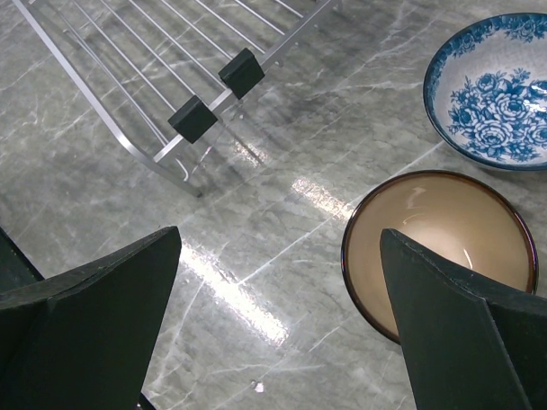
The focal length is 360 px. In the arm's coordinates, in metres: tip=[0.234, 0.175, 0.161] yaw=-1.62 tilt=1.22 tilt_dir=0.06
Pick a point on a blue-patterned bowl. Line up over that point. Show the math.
Blue-patterned bowl: at (497, 81)
Spot straight below the gripper: (339, 273)
Offset right in the picture ≈ 0.136 m
Offset up in the picture ≈ 0.144 m
Picture right, in the arm's axes = (cos(yaw), sin(yaw)) = (cos(-1.62), sin(-1.62)) = (-0.049, -0.999)
Picture up, in the arm's axes = (-sin(yaw), cos(yaw)) = (0.999, -0.049)
Move = offset right · picture right + offset up · picture up = 0.136 · (-0.049, -0.999) + 0.144 · (0.999, -0.049) = (0.137, -0.143) m
Target = tip + move = (0.234, 0.175) + (0.137, -0.143) = (0.371, 0.032) m
Length of the move = √(0.137² + (-0.143)²) = 0.198 m
Lined up already (within 0.02 m)? 0.198 ≥ 0.02, so no
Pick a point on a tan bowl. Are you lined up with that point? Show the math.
Tan bowl: at (456, 216)
Spot straight below the gripper: (339, 273)
Offset right in the picture ≈ 0.088 m
Offset up in the picture ≈ 0.032 m
Picture right, in the arm's axes = (cos(yaw), sin(yaw)) = (cos(-1.62), sin(-1.62)) = (-0.049, -0.999)
Picture up, in the arm's axes = (-sin(yaw), cos(yaw)) = (0.999, -0.049)
Move = offset right · picture right + offset up · picture up = 0.088 · (-0.049, -0.999) + 0.032 · (0.999, -0.049) = (0.028, -0.089) m
Target = tip + move = (0.234, 0.175) + (0.028, -0.089) = (0.262, 0.086) m
Length of the move = √(0.028² + (-0.089)²) = 0.093 m
Lined up (within 0.02 m)? 0.093 ≥ 0.02, so no
